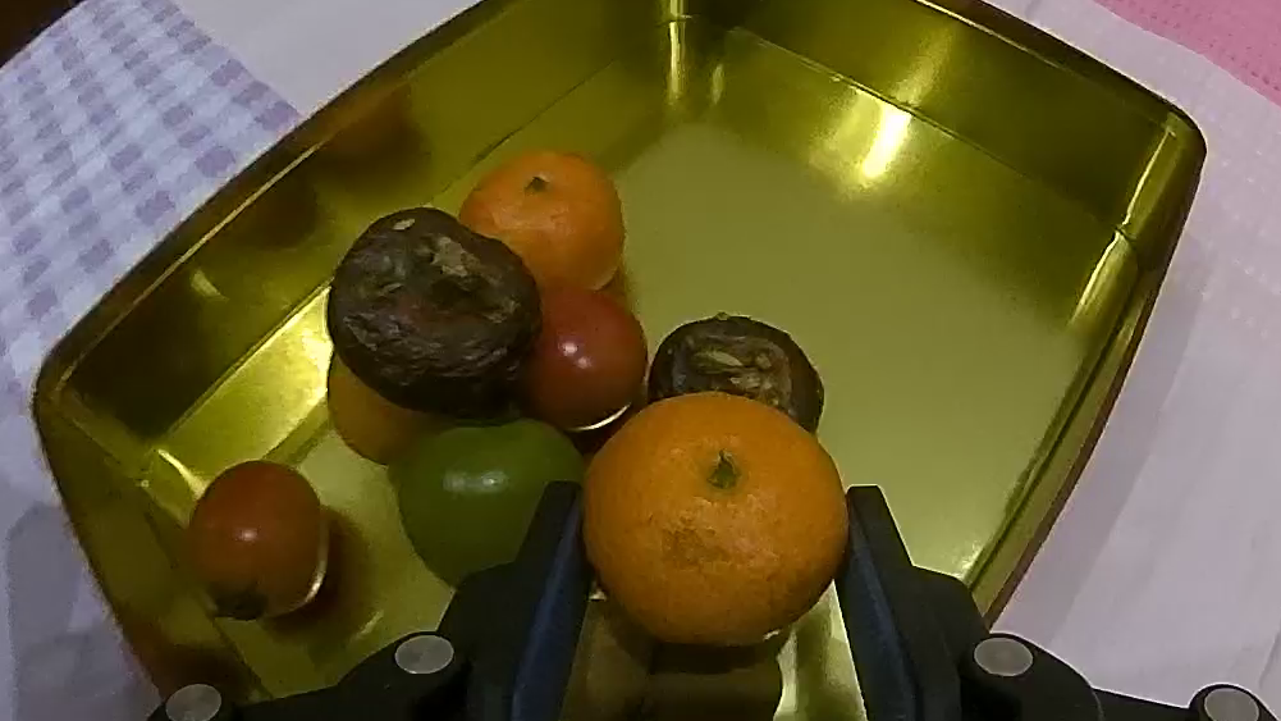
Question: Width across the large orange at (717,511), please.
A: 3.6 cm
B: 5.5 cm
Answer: A

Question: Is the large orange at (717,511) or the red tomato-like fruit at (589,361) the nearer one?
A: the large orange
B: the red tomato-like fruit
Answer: A

